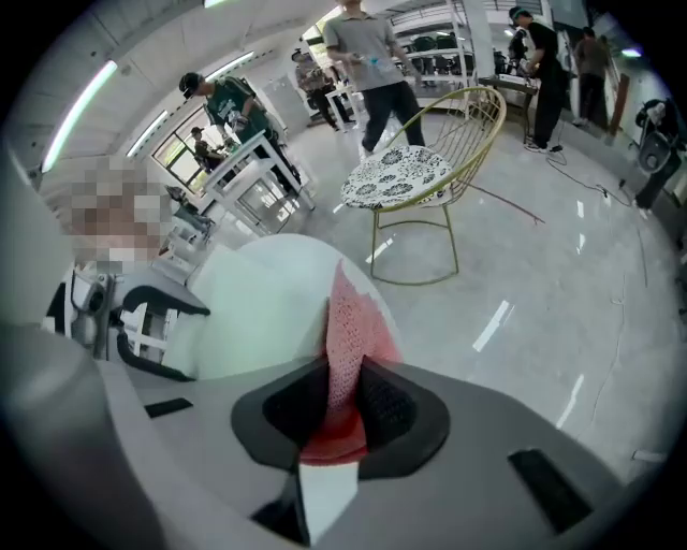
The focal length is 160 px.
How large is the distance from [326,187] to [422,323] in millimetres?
1529

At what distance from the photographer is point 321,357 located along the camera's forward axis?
98mm

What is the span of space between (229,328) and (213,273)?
7.3 centimetres

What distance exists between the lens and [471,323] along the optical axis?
600mm

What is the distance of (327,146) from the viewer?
86.54 inches

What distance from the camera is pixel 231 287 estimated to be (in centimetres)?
15.4

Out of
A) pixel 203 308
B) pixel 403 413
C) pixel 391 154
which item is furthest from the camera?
pixel 391 154

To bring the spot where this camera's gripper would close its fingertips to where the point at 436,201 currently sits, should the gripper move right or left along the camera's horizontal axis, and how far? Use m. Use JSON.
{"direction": "right", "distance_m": 0.265}

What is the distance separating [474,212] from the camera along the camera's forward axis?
0.820 meters

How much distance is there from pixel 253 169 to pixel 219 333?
4.808ft

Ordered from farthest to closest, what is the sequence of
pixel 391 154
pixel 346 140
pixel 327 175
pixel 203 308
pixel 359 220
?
pixel 346 140 → pixel 327 175 → pixel 359 220 → pixel 391 154 → pixel 203 308

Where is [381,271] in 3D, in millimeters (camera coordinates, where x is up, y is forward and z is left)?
(33, 888, -211)

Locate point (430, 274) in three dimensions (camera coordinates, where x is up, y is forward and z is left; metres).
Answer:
(0.014, 0.774, -0.448)

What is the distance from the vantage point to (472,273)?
0.690 m

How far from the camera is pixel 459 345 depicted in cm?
58.4

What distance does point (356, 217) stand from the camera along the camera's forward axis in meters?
1.166

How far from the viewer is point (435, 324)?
66.4 cm

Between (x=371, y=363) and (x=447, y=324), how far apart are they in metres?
0.730

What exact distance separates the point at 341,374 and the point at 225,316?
13.4cm

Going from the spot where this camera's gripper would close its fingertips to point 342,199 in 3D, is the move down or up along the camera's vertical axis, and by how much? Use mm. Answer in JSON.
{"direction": "up", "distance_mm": 328}

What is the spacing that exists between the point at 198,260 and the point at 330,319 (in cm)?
326.1

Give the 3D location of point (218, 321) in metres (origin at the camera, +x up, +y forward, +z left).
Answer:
(-0.048, 0.145, 0.133)

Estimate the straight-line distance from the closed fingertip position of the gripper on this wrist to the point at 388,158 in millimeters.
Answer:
726

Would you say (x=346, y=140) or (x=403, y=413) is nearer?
(x=403, y=413)

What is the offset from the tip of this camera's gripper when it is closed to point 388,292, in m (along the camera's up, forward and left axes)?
(-0.028, 0.712, -0.236)

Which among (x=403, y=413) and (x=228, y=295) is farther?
(x=228, y=295)

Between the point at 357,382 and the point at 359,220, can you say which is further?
the point at 359,220
